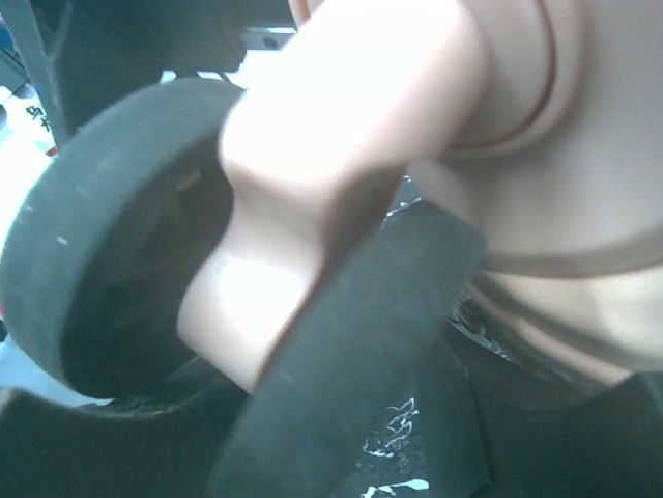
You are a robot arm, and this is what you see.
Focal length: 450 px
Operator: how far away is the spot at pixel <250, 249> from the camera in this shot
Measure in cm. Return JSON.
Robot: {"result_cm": 7.4}
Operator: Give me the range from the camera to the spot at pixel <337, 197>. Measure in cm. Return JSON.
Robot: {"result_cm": 6.5}
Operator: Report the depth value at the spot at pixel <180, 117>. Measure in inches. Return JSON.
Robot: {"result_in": 3.2}
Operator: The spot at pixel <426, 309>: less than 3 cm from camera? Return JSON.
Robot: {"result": false}
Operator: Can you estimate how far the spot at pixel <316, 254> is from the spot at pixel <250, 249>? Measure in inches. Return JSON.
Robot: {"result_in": 0.4}
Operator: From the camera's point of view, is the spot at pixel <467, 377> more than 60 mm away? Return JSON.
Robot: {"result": true}
